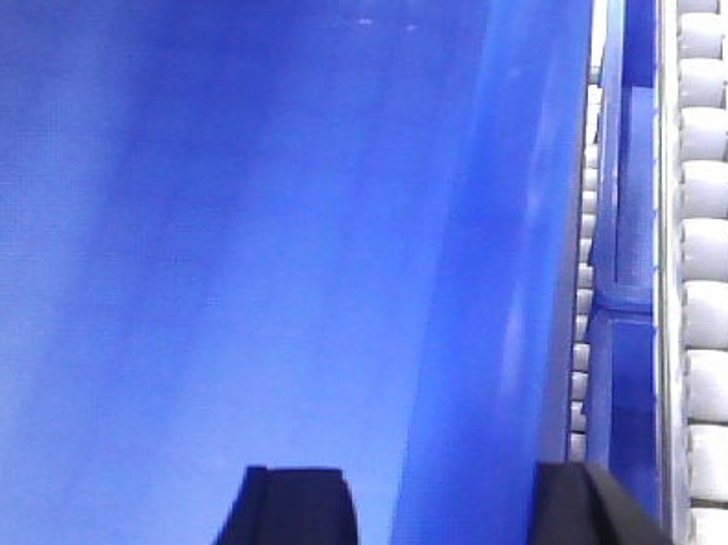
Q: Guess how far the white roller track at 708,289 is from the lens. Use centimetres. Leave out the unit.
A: 40.7
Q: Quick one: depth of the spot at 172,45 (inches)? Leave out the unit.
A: 13.6
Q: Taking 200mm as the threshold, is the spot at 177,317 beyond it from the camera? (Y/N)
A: Y
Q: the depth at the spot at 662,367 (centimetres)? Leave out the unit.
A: 39.6
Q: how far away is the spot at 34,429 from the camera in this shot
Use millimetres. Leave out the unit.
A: 277
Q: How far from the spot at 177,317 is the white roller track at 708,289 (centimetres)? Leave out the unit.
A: 24.5
